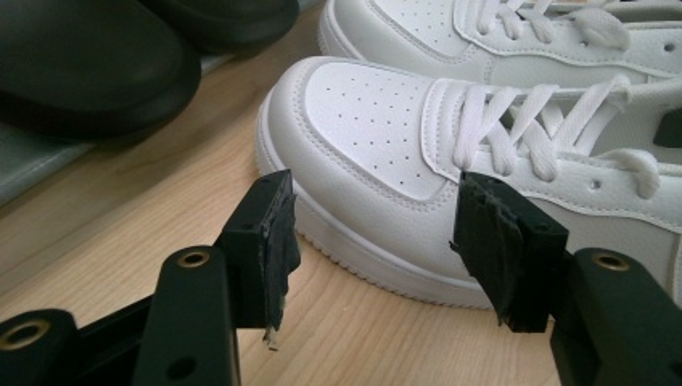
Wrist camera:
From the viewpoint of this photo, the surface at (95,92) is 151 millimeters away.
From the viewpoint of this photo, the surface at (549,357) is 183 millimeters away.
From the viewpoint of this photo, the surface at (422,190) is 143 millimeters away.
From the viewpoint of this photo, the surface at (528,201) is 81 millimeters away.
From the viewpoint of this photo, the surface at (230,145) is 198 millimeters away.
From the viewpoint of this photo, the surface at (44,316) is 58 millimeters away.
